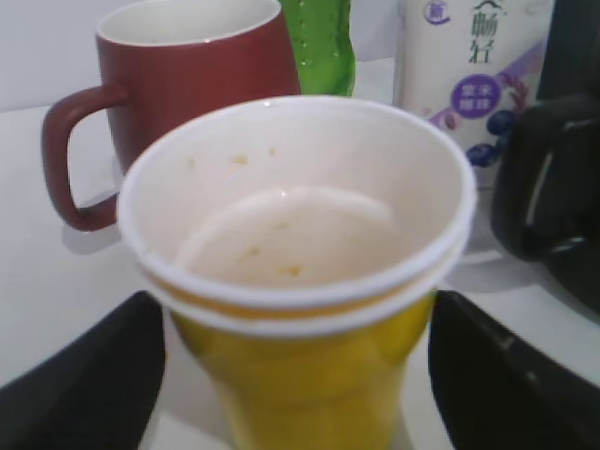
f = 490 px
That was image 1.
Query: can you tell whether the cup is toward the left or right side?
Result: left
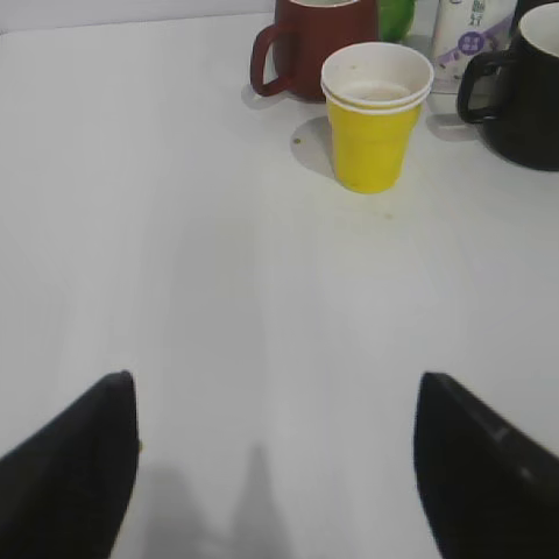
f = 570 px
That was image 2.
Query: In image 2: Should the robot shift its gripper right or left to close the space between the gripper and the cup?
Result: right
